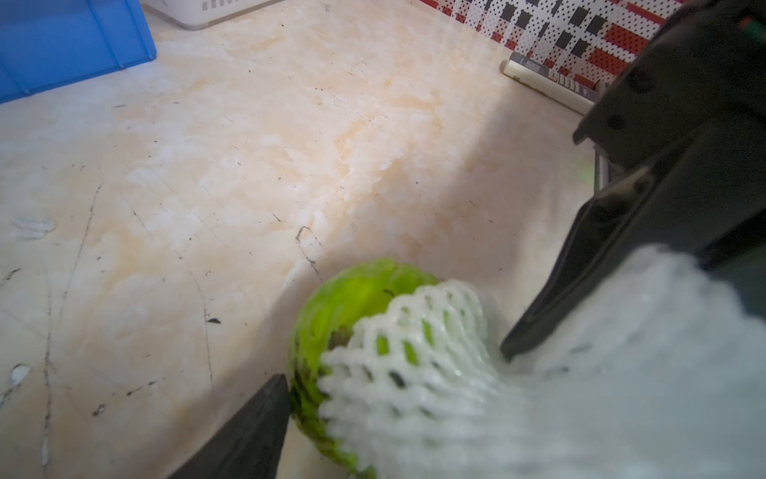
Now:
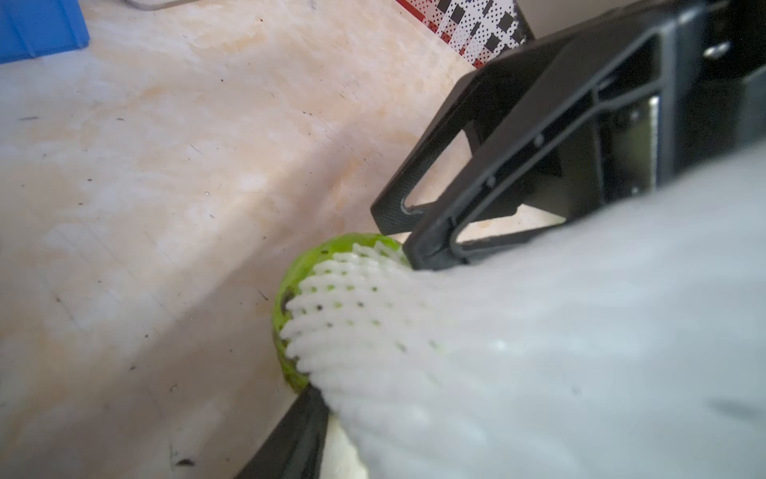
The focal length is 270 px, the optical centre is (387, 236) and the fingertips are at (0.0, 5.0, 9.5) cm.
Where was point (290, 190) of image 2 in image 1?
[301, 145]
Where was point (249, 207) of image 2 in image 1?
[268, 157]
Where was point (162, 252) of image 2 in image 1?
[202, 187]
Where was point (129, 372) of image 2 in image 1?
[178, 260]
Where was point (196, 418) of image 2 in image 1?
[223, 294]
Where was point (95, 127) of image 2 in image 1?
[160, 109]
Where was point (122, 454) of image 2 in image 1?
[172, 309]
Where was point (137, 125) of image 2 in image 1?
[187, 106]
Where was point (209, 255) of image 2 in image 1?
[236, 189]
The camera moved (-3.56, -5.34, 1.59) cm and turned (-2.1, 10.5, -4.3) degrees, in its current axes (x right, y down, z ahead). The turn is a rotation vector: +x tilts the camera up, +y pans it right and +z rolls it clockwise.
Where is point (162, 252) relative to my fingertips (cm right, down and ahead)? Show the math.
Match in image 1: (202, 187)
Lens distortion: small
Without the rotation = (202, 187) rotated by (2.1, -10.5, 4.3) degrees = (121, 149)
Parallax in y = 149 - 252 = -103 px
Pixels from centre = 149 - 236 = -87 px
Depth = (focal length · move down - pixels from centre · move ahead) / parallax = (270 · (-5.34) - (-87) · 1.59) / (-103) = (-1441.8 - (-138.33)) / (-103) = -1303.47 / (-103) = 12.7 cm
Right of the camera = (x - centre x) · depth / focal length = (162 - 387) · 12.7 / 270 = -10.6 cm
Down from the camera = (y - centre y) · depth / focal length = (252 - 236) · 12.7 / 270 = 0.8 cm
From the fingertips = (right, down, depth) - fingertips = (-10.6, 0.8, 12.7) - (0.0, 5.0, 9.5) = (-10.6, -4.2, 3.2) cm
Between the fingers? no
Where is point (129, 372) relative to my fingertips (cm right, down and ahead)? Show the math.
Match in image 1: (178, 260)
Lens distortion: small
Without the rotation = (178, 260) rotated by (2.1, -10.5, 4.3) degrees = (84, 233)
Parallax in y = 233 - 372 = -139 px
Pixels from centre = 233 - 236 = -3 px
Depth = (focal length · move down - pixels from centre · move ahead) / parallax = (270 · (-5.34) - (-3) · 1.59) / (-139) = (-1441.8 - (-4.77)) / (-139) = -1437.03 / (-139) = 10.3 cm
Right of the camera ≈ -9.9 cm
Down from the camera ≈ 4.9 cm
From the fingertips = (right, down, depth) - fingertips = (-9.9, 4.9, 10.3) - (0.0, 5.0, 9.5) = (-9.9, -0.1, 0.8) cm
Between the fingers? no
